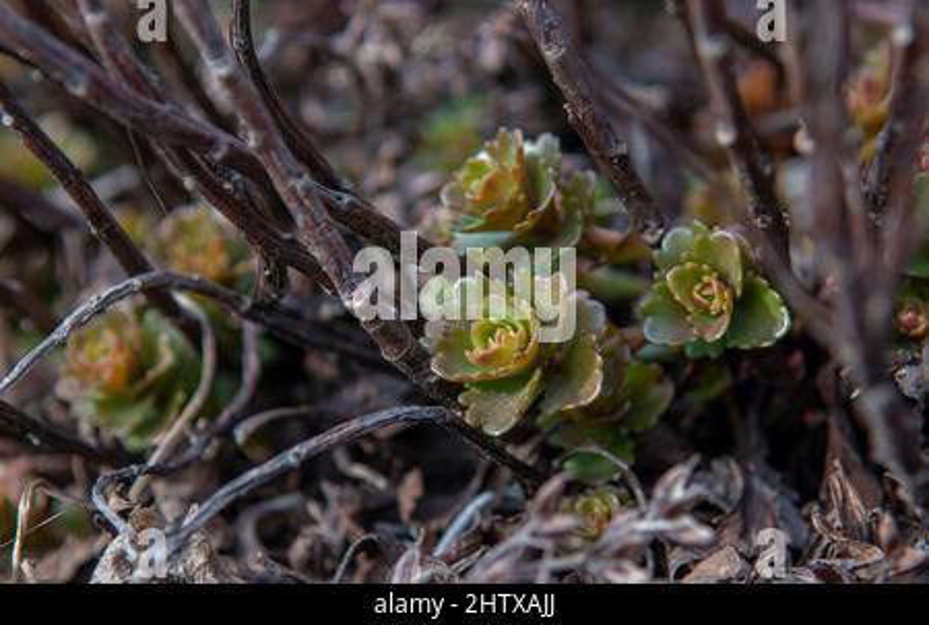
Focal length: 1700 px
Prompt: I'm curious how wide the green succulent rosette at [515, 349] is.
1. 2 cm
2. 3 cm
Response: 1

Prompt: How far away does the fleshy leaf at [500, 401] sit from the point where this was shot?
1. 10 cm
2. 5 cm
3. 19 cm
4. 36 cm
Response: 3

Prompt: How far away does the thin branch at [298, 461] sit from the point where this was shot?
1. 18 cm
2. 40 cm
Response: 1

